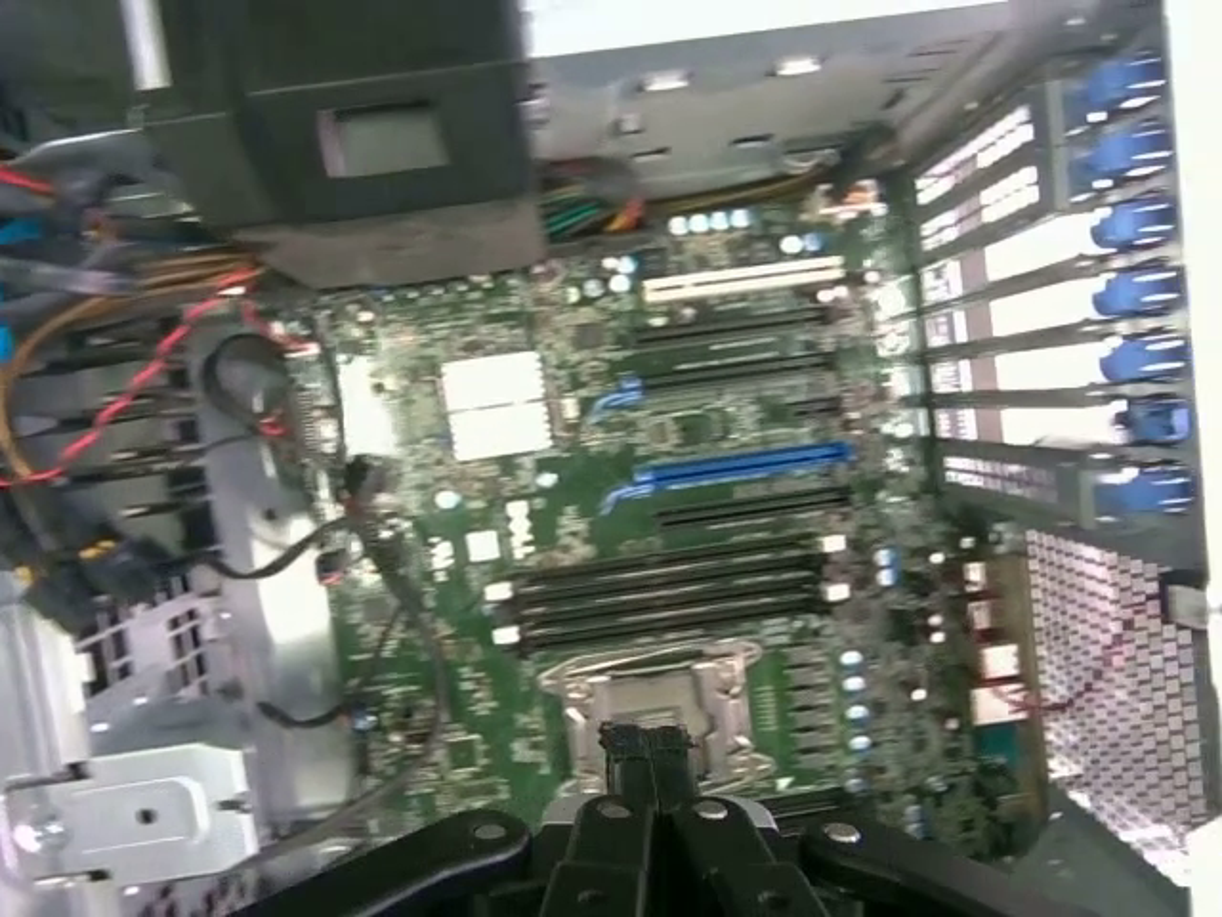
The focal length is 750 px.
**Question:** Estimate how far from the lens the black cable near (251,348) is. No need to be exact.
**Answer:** Around 33 cm.

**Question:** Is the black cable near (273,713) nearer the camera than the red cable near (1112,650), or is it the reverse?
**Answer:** The red cable.

